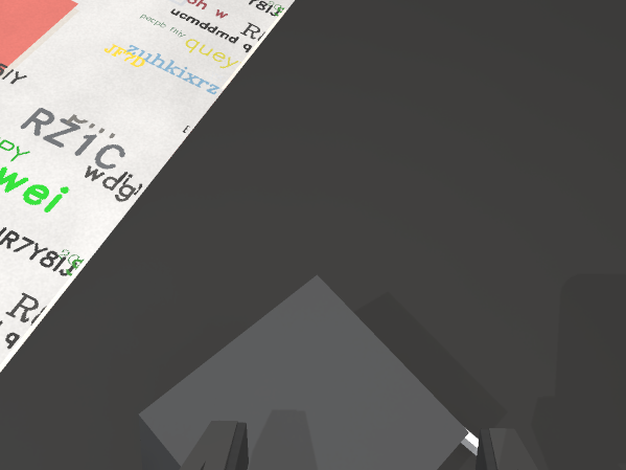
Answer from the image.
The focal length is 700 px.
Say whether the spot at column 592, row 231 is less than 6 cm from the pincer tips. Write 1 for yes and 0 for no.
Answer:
0
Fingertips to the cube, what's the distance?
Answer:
About 2.5 cm.
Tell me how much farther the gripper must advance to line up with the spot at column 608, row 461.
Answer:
About 5.8 cm.
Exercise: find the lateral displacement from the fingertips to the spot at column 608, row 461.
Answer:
Right: 6.4 cm.
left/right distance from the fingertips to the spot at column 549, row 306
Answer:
Right: 5.3 cm.
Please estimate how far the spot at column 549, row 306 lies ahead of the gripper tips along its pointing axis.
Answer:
About 9.4 cm.
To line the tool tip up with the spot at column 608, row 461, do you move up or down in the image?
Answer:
Down.
